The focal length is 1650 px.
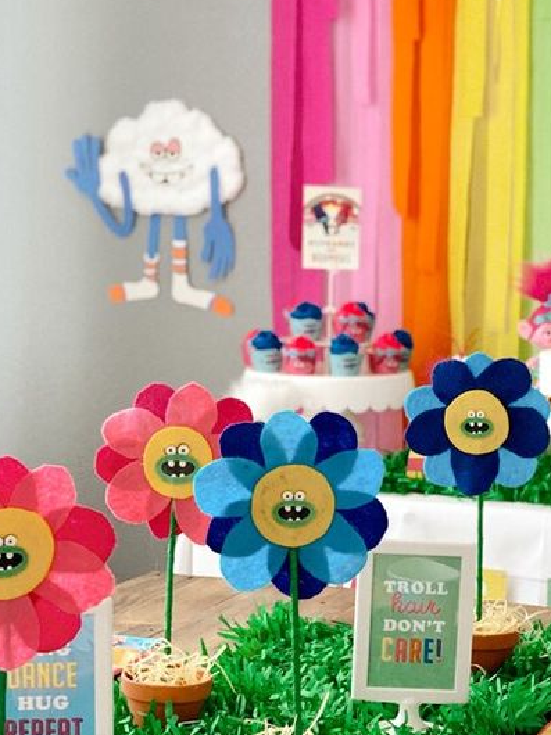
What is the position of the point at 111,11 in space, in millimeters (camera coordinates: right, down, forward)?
(-382, -832, 3932)

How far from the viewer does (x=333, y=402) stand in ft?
11.1

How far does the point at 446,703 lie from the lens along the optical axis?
173 centimetres

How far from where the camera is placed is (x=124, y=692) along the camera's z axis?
177 cm

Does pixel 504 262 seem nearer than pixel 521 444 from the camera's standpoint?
No

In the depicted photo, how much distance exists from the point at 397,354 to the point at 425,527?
43 centimetres

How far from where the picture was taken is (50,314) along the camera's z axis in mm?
4014

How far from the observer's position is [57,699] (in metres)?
1.43

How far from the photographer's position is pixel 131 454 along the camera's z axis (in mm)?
1848

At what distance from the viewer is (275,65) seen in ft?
12.3

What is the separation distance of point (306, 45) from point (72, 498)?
101 inches

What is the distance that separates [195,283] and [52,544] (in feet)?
8.61

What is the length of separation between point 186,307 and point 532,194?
0.88 meters

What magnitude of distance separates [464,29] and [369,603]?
2.12 metres

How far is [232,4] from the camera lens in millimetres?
3802

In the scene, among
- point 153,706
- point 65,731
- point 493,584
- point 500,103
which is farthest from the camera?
point 500,103

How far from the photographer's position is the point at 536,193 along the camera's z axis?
352cm

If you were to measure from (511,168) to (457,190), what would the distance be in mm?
127

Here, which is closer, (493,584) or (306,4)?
(493,584)

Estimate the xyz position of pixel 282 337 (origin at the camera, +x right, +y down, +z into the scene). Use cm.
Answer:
(2, -7, 377)

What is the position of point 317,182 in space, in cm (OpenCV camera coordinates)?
(9, -42, 374)

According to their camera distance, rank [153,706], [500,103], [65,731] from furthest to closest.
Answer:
[500,103] > [153,706] > [65,731]

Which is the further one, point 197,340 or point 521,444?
point 197,340
